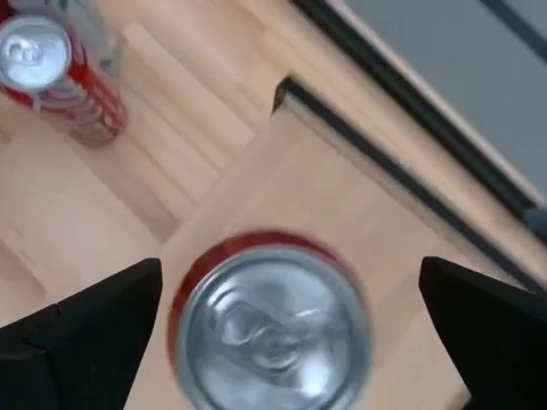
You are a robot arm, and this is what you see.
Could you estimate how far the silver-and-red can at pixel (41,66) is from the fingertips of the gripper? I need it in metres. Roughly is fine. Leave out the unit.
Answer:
0.25
